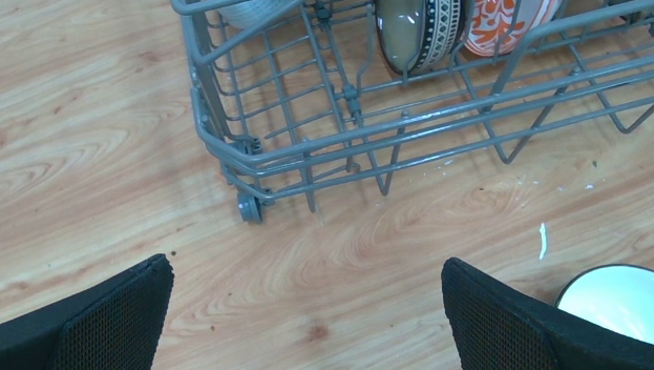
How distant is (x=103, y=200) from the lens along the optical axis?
16.80 inches

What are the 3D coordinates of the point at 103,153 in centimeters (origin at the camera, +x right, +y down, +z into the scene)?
(-22.6, -3.1, 44.9)

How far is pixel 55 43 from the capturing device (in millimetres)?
516

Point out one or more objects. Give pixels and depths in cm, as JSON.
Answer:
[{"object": "dark-rimmed bowl", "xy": [421, 8], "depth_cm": 37.2}]

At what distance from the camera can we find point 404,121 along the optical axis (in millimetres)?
289

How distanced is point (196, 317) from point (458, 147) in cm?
27.1

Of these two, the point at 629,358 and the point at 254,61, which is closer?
the point at 629,358

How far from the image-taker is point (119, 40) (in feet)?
1.686

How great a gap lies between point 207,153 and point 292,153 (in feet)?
0.653

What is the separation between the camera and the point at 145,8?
534 mm

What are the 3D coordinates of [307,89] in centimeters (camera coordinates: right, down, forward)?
(-2.1, -9.7, 46.9)

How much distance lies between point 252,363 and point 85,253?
0.187 metres

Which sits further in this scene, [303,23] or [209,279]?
[303,23]

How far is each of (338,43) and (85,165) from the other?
0.292m

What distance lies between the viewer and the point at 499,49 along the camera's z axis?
45.3 centimetres

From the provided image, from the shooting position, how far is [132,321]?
11.3cm

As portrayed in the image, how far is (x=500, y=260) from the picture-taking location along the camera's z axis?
1.280 feet

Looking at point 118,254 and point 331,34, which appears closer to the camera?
point 118,254
